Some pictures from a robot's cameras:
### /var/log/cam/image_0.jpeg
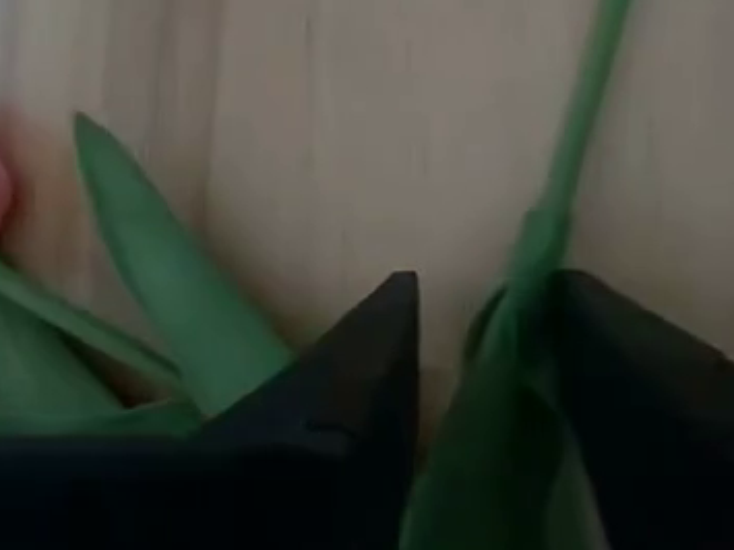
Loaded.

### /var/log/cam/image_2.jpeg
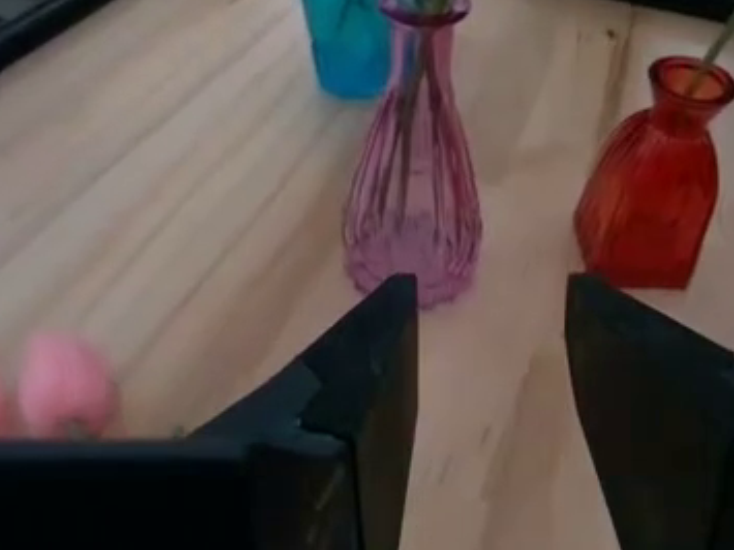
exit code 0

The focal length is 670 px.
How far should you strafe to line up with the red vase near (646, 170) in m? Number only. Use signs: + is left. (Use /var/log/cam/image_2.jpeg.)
-0.083
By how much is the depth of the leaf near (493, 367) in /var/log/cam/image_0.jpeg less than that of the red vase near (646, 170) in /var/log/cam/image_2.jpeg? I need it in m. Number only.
0.196
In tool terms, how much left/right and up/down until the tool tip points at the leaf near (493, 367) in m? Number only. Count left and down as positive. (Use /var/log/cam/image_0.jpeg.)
0.001, 0.005
